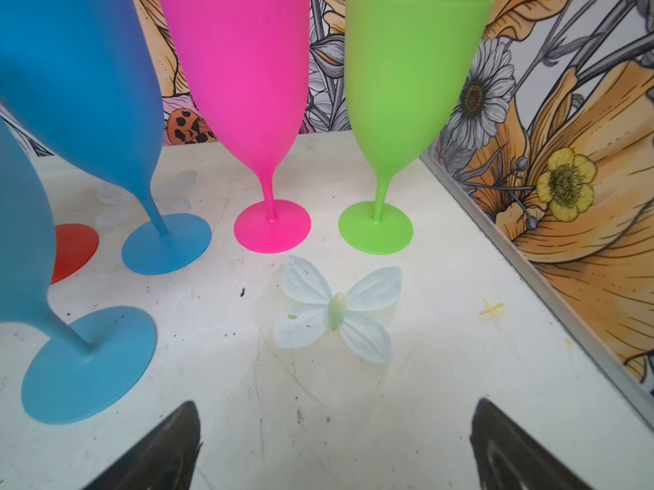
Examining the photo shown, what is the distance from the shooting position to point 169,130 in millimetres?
390

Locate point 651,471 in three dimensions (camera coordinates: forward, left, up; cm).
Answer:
(14.0, -17.9, -11.6)

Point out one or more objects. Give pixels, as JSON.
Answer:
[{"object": "red glass", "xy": [76, 246]}, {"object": "glasses", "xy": [244, 76]}]

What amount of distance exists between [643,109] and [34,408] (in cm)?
45.4

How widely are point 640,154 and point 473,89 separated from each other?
0.698 feet

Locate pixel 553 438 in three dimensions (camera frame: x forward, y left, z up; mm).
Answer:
(150, -132, -105)

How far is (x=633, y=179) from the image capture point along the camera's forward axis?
8.48 inches

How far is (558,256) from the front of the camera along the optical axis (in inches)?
10.99

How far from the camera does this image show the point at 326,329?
19.6 centimetres

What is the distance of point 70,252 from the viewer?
24.2 centimetres

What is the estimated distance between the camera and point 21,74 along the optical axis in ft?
0.428

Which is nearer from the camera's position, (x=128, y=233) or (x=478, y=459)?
(x=478, y=459)

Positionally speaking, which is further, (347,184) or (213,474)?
(347,184)

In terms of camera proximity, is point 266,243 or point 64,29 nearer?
point 64,29

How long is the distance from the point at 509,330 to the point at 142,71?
0.936 feet

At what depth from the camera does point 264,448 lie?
0.485 ft

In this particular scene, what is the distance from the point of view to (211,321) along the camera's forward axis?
0.200 meters

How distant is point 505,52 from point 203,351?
421 mm
